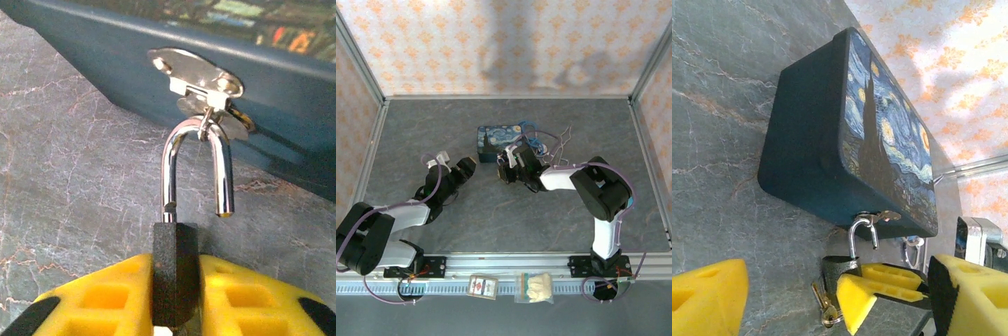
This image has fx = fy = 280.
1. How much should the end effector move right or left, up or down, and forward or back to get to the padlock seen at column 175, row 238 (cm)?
0.1 to the left, 1.7 up and 0.5 back
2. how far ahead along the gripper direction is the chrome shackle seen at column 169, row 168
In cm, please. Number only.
0.9
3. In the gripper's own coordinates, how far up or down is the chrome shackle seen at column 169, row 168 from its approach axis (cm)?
3.4 up
